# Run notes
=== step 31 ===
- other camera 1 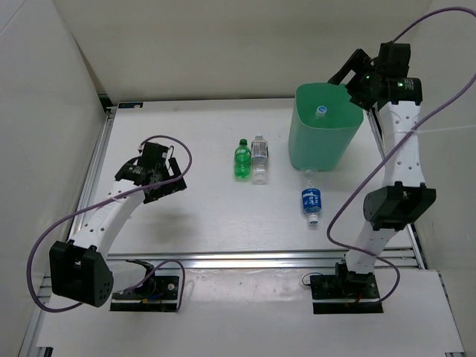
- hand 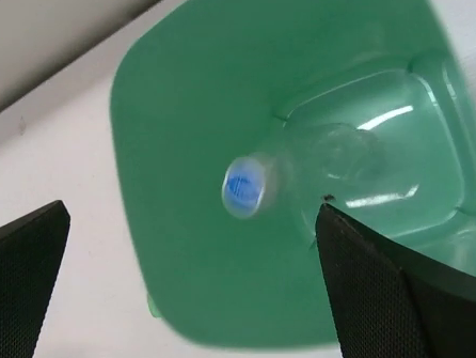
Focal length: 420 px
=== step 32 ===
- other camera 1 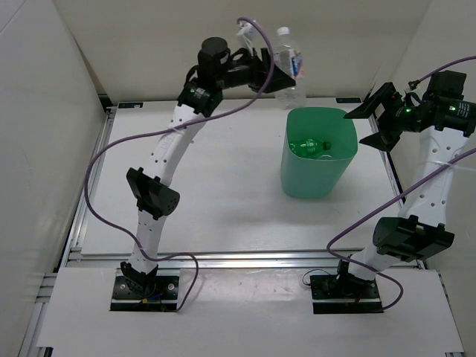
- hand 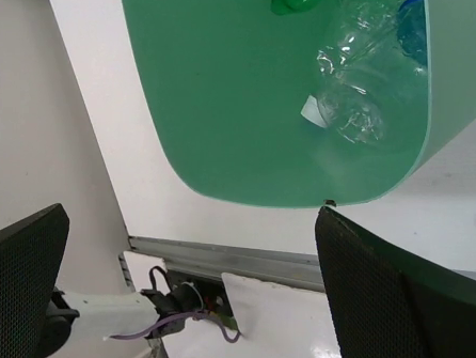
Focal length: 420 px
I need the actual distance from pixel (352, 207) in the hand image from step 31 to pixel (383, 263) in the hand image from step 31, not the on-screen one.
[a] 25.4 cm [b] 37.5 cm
b
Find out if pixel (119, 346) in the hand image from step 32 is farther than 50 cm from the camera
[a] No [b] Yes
b
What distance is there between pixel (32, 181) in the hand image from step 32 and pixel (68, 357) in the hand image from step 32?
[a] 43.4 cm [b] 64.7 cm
a
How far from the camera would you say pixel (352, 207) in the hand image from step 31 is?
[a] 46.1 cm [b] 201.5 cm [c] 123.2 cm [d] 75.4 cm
a
